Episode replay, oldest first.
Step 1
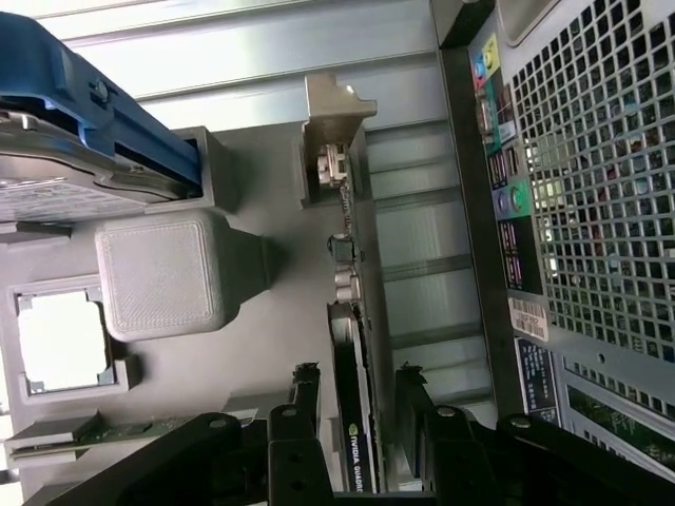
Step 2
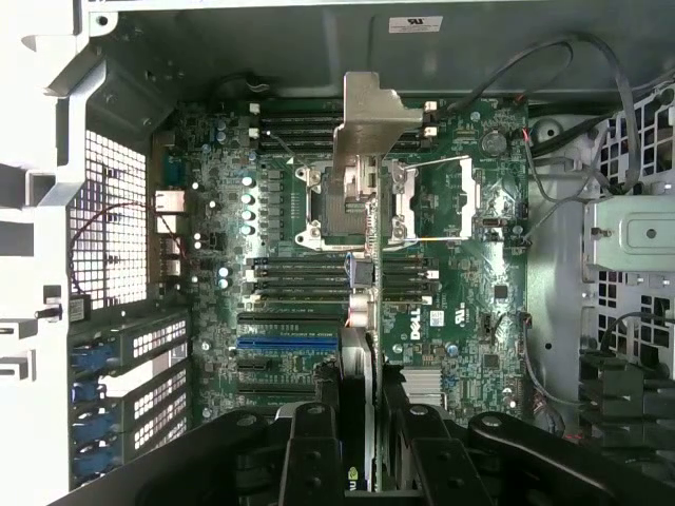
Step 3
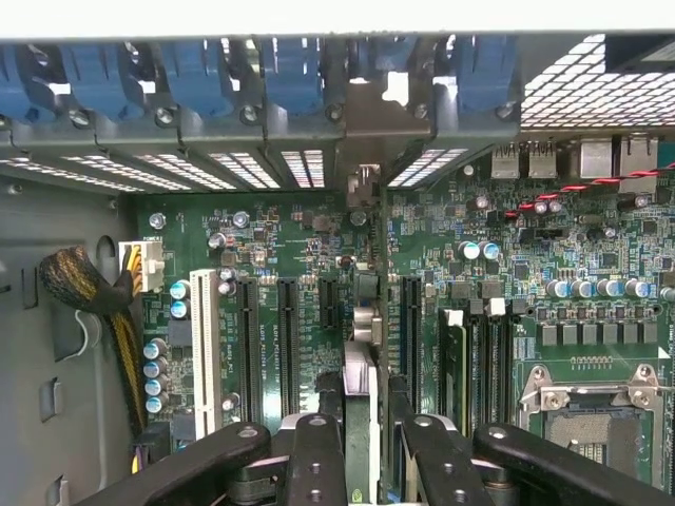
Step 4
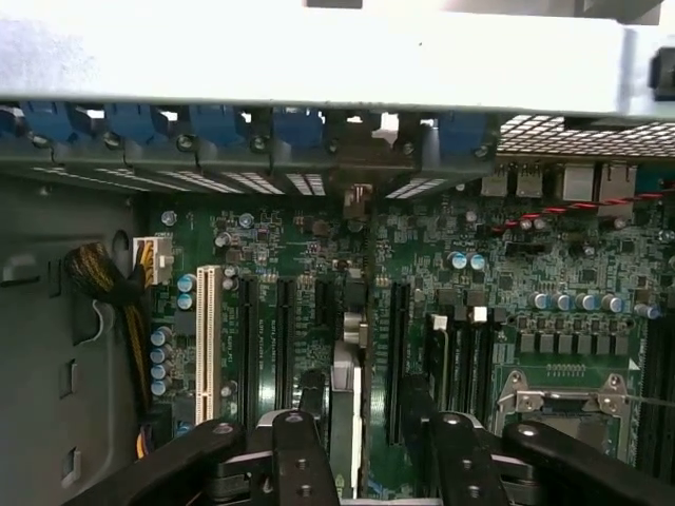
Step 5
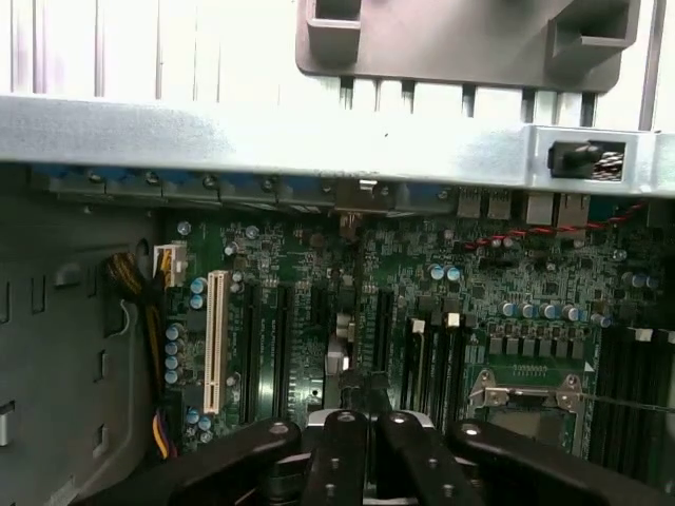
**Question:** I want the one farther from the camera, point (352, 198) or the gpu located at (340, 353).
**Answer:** The gpu located at (340, 353), it's more distant.

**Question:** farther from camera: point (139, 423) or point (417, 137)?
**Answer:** Point (139, 423) sits farther back.

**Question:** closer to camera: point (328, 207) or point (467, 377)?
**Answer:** Point (328, 207) is closest.

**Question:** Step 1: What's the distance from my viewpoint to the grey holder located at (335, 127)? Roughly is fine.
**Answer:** Roughly 128 mm from the viewpoint.

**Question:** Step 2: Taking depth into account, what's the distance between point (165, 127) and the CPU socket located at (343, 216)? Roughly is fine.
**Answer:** It's about 164 mm.

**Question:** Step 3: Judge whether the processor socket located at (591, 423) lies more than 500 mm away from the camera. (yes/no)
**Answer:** no

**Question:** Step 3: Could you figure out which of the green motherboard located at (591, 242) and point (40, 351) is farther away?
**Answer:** The green motherboard located at (591, 242) is farther.

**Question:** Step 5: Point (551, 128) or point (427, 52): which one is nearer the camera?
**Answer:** Point (551, 128) is closer to the camera.

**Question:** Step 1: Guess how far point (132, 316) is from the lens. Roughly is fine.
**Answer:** 95 mm or so.

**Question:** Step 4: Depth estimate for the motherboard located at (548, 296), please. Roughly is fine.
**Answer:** Around 226 mm.

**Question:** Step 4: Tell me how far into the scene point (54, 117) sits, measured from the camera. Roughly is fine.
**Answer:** Maybe 100 mm.

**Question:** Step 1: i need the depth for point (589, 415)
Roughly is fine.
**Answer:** About 195 mm from the camera.

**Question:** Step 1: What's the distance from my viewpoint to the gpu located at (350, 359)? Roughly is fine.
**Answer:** Roughly 160 mm.

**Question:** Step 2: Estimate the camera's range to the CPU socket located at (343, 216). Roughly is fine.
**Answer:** I'd estimate 349 mm.

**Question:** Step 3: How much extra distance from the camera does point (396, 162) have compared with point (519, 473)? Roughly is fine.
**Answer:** It's 45 mm farther away.

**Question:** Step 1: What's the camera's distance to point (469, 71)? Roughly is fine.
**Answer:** 220 mm.

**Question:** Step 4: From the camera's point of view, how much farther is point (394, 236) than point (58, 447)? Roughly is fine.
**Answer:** That's about 60 mm.

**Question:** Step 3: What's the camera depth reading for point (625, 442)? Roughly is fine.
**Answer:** Approximately 214 mm.

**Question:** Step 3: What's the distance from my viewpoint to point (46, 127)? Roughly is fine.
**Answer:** Approximately 98 mm.

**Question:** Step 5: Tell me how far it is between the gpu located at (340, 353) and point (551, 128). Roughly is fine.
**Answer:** I'd say 177 mm.

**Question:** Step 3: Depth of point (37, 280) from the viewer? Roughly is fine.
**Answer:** Estimated at 146 mm.

